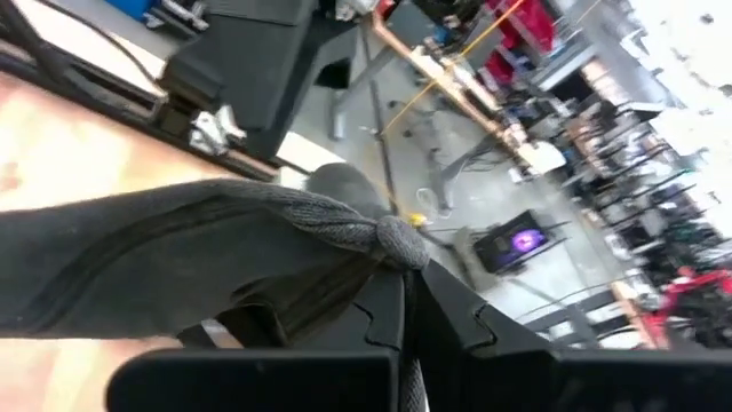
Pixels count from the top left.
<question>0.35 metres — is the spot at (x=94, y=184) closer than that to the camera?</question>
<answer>No</answer>
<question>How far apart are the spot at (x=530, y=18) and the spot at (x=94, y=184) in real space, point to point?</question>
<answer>5.25 metres</answer>
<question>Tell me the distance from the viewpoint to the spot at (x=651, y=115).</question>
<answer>4.86 metres</answer>
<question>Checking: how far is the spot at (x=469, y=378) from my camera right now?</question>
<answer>0.06 metres</answer>
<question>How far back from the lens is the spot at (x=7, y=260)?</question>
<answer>0.12 metres</answer>
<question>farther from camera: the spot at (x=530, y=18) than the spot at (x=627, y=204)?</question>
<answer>No</answer>
